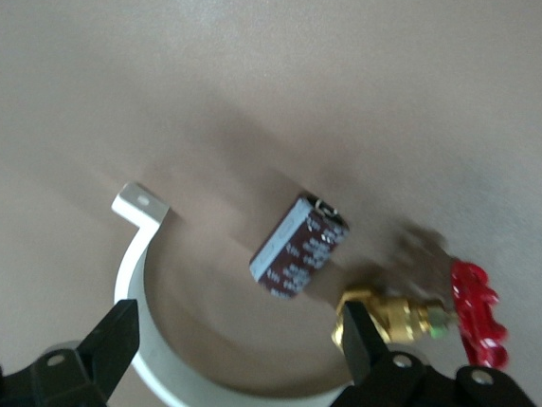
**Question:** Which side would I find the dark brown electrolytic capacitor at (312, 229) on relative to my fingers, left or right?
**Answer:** right

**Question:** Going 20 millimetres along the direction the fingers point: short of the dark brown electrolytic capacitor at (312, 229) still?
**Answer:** No

